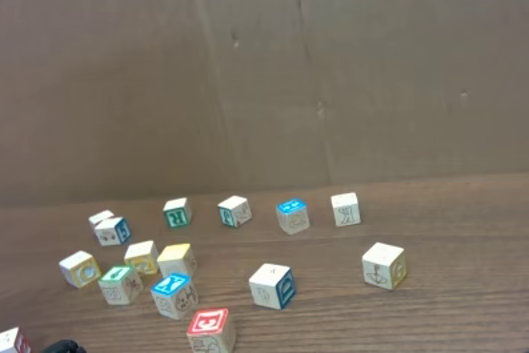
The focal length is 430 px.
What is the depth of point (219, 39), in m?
0.60
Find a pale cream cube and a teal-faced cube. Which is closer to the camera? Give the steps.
Pale cream cube: pixel (80, 269), depth ≈ 50.5 cm
Teal-faced cube: pixel (177, 209), depth ≈ 59.8 cm
Depths: 50.5 < 59.8
Closer to the camera: pale cream cube
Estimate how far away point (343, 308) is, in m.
0.39
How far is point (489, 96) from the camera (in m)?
0.54
